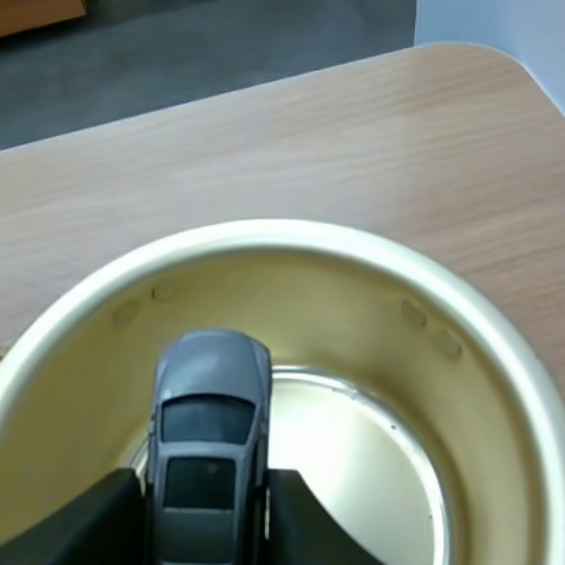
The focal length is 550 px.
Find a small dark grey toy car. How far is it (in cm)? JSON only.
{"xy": [206, 479], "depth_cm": 10.6}
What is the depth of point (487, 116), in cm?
29.5
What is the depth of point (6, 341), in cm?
25.9
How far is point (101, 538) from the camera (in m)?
0.089
